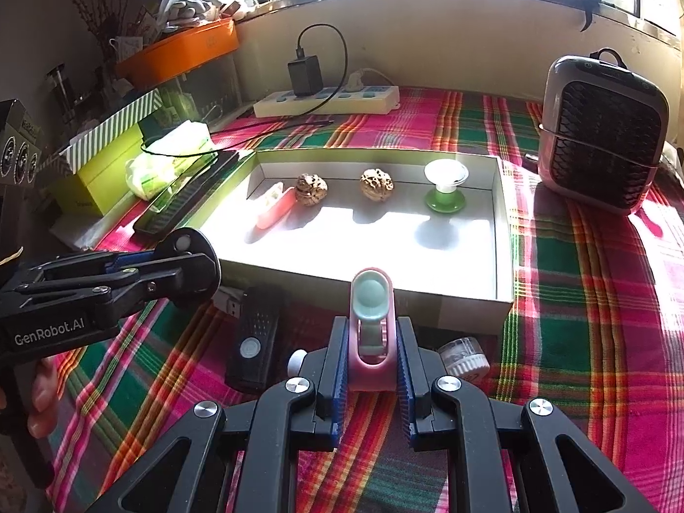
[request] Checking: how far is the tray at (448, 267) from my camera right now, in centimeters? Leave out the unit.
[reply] 20.1
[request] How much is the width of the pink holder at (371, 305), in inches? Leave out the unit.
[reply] 0.7
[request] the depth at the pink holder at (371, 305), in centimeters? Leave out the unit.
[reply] 11.6
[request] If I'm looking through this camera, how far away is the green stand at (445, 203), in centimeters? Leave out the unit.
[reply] 24.0
